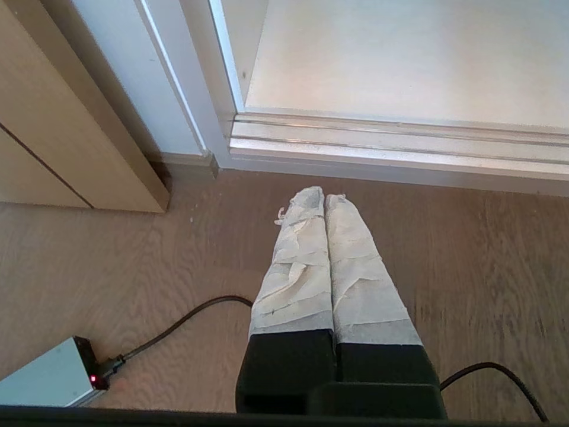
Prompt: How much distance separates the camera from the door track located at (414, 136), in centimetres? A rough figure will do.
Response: Approximately 77 cm

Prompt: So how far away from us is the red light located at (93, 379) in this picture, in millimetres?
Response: Approximately 642 mm

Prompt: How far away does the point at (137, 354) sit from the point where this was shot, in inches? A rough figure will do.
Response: Approximately 27 in

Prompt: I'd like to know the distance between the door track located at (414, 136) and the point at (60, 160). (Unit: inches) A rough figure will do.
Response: Approximately 25 in

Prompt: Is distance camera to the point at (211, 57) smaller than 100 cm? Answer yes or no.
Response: Yes

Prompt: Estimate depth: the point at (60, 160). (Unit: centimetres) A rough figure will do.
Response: Approximately 63 cm

